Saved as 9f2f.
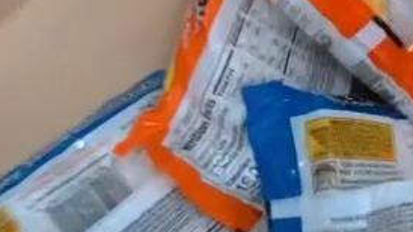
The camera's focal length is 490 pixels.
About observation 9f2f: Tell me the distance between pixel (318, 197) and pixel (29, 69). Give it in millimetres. 134 millimetres.
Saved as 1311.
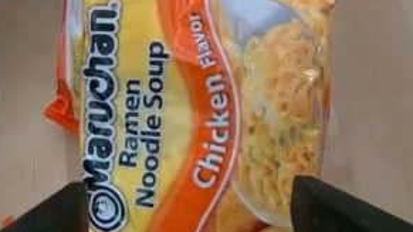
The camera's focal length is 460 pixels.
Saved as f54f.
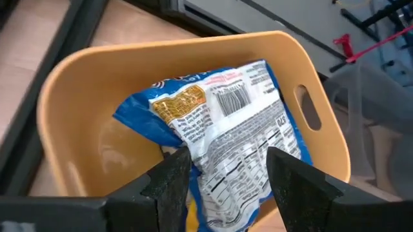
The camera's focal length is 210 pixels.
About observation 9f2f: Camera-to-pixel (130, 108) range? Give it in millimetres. 197 millimetres.
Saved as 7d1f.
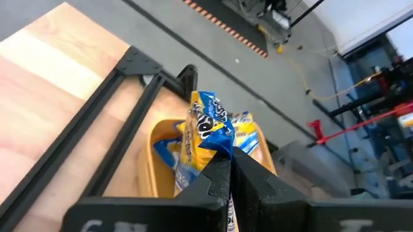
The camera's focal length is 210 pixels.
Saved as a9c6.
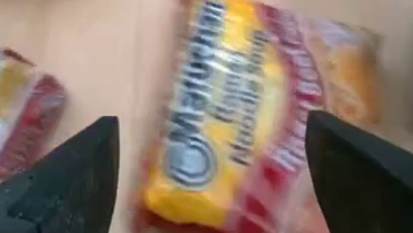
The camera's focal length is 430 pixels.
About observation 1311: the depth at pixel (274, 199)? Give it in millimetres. 191 millimetres.
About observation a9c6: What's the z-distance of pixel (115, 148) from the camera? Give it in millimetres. 98 millimetres.
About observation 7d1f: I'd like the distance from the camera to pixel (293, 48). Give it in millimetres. 3212 millimetres.
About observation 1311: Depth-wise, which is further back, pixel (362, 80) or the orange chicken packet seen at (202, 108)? Pixel (362, 80).
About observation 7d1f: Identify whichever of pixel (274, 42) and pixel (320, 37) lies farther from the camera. Pixel (320, 37).
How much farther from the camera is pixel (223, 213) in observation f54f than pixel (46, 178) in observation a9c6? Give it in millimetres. 49 millimetres.
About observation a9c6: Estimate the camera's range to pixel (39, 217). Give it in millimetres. 61 millimetres.
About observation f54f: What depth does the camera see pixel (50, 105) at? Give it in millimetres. 93 millimetres.
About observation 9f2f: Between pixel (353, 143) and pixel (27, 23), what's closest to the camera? Pixel (353, 143).
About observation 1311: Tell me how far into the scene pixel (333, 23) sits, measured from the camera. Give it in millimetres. 263 millimetres.
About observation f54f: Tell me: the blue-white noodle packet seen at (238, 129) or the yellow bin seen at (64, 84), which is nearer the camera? The yellow bin.
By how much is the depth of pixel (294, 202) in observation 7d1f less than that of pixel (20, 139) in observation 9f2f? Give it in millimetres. 171 millimetres.
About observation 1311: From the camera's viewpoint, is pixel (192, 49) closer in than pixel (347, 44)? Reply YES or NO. YES.
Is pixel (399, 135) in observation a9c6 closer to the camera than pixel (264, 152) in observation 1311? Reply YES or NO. NO.
